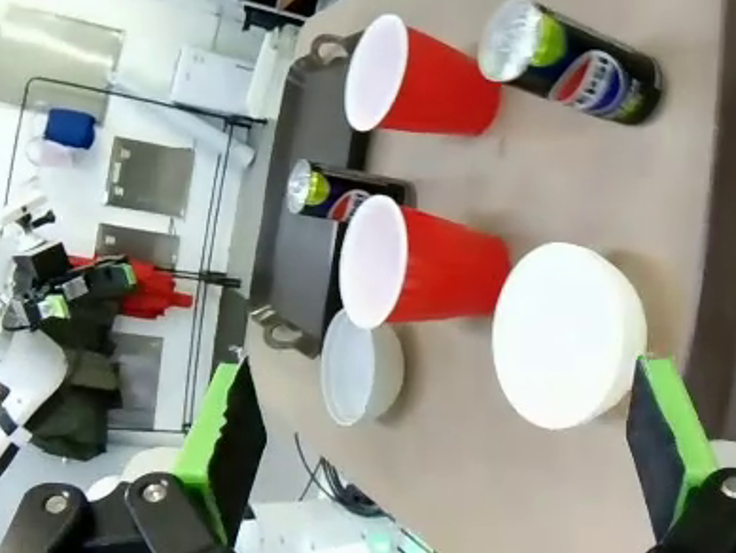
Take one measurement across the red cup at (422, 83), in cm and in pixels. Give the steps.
Actual span ≈ 7.7 cm
Endpoints: (421, 131), (424, 34)
Span in the image = √((424 − 421)² + (131 − 34)²) = 97 px
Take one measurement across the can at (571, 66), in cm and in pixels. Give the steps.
Actual span ≈ 4.6 cm
Endpoints: (559, 102), (585, 27)
Span in the image = √((585 − 559)² + (102 − 27)²) = 79 px
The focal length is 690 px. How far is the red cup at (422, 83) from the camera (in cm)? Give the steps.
Depth = focal length × actual span / span in the image = 690 × 7.7 / 97 = 54.8 cm
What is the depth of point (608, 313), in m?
0.372
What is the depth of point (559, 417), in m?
0.382
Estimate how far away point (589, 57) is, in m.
0.382
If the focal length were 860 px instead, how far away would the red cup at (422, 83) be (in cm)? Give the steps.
Depth = focal length × actual span / span in the image = 860 × 7.7 / 97 = 68.3 cm
